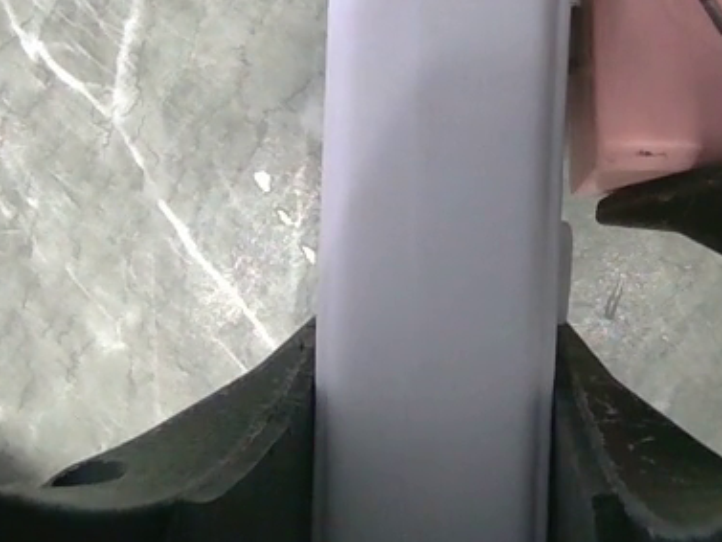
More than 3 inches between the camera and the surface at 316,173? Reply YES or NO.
YES
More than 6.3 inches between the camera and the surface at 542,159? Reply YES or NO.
NO
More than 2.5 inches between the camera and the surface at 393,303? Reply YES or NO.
YES
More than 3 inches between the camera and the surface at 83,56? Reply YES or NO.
YES
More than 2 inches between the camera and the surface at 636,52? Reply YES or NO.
YES
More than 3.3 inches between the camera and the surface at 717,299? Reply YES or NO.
YES
